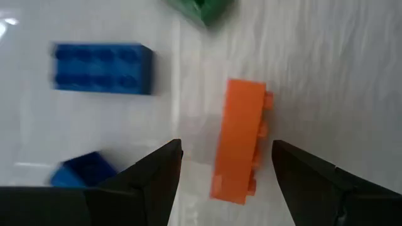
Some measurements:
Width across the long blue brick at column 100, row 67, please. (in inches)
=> In reality, the long blue brick at column 100, row 67 is 1.2 inches wide.
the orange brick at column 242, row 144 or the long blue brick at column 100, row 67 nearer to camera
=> Of the orange brick at column 242, row 144 and the long blue brick at column 100, row 67, nearest the camera position is the orange brick.
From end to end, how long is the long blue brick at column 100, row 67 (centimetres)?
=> Lengthwise, the long blue brick at column 100, row 67 comes in at around 6.5 centimetres.
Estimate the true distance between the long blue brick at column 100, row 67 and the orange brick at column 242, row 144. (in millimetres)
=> The direct distance between the long blue brick at column 100, row 67 and the orange brick at column 242, row 144 works out to 102 millimetres.
